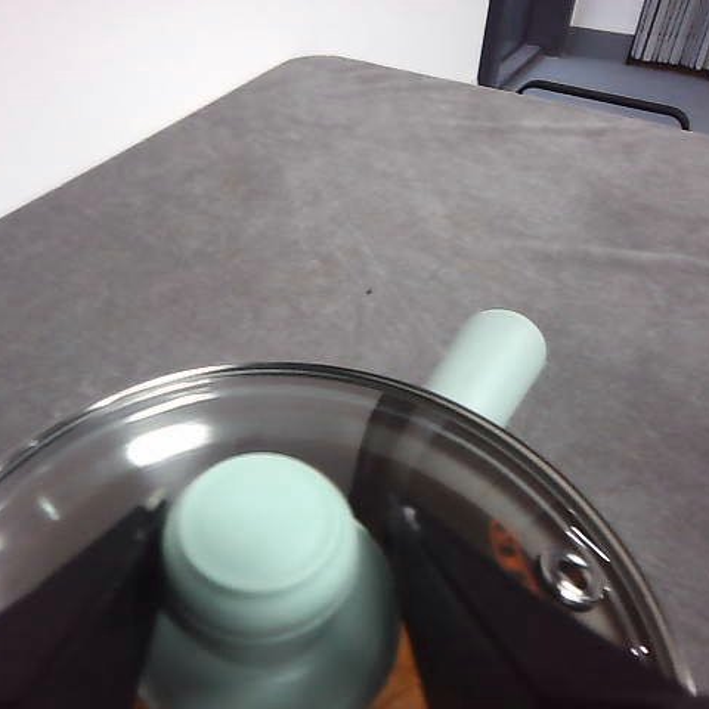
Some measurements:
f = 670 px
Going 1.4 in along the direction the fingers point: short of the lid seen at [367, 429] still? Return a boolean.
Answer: True
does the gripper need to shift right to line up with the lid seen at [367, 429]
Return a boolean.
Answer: True
